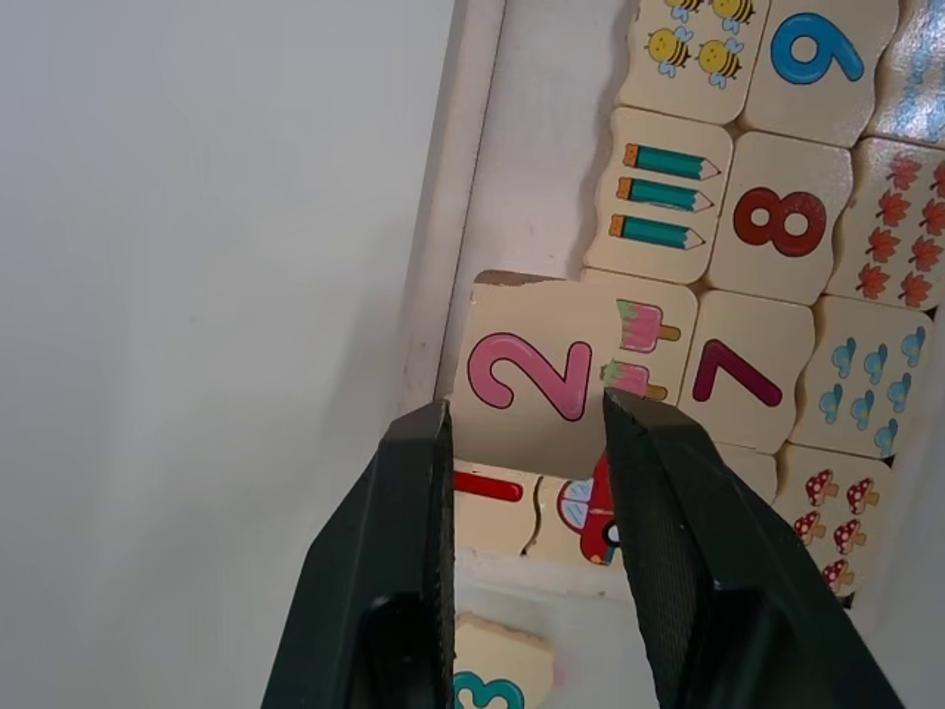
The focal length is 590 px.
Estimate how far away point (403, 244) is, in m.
0.14
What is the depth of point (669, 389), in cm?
13.7
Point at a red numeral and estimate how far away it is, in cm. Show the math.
Position in the image: (799, 203)
Edges: (733, 217), (824, 227)
Size in the image = sqrt((824 - 733)^2 + (227 - 217)^2) = 92 px
Actual size: about 2.1 cm
Depth = focal length * actual size / size in the image = 590 * 2.1 / 92 = 13.5 cm
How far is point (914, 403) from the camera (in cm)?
13.9
